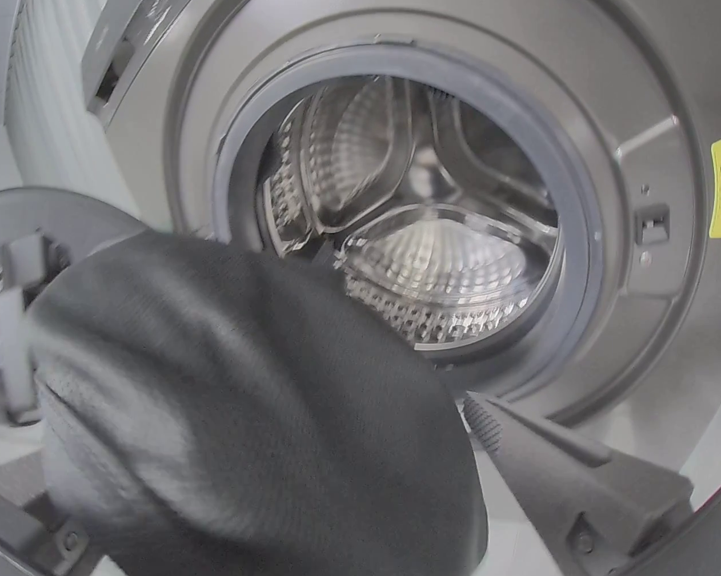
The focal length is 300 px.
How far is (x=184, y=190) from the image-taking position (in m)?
0.269

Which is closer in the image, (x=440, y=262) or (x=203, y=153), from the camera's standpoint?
(x=203, y=153)

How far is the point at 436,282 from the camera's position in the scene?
535 millimetres

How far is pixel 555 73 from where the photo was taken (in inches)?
4.44

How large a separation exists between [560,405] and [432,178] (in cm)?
35.1

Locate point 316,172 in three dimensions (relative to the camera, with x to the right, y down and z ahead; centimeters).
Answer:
(-8.2, -22.1, 53.6)

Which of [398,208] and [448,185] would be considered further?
[398,208]

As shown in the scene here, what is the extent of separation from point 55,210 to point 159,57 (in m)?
0.188

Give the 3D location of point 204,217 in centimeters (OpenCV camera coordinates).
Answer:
(-16.5, -7.3, 28.1)

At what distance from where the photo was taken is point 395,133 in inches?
16.52

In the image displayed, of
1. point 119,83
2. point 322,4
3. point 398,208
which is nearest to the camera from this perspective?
point 322,4

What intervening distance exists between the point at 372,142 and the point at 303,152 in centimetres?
14.5

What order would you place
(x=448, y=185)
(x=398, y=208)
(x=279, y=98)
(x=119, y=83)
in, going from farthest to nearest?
(x=398, y=208)
(x=448, y=185)
(x=119, y=83)
(x=279, y=98)

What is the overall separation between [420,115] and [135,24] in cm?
37.6

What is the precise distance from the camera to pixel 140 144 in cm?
24.6

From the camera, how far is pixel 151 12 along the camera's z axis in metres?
0.144

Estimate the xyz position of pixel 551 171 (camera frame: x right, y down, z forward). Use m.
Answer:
(0.104, -0.058, 0.138)

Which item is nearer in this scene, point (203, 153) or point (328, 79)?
point (328, 79)

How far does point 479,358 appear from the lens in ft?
0.968

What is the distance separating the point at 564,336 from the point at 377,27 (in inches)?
9.01

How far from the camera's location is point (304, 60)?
0.150 meters

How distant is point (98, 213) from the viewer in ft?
0.736

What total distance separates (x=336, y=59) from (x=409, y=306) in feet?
1.461
